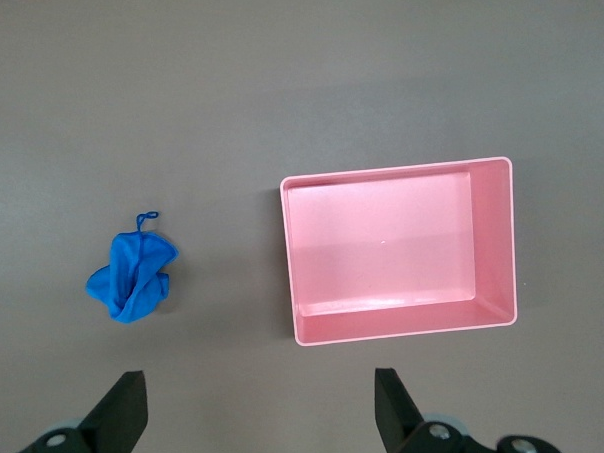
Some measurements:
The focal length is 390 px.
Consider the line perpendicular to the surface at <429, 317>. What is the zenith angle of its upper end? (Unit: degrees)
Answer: Roughly 84 deg.
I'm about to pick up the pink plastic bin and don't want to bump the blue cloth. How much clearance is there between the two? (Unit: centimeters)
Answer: Roughly 17.2cm.
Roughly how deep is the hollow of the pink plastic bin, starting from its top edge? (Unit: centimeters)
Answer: Roughly 8.6cm.
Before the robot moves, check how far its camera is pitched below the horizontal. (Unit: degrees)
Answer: Roughly 84 deg.
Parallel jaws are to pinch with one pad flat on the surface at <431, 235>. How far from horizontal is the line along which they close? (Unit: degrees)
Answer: Roughly 89 deg.
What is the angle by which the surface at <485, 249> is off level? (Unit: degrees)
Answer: Roughly 83 deg.
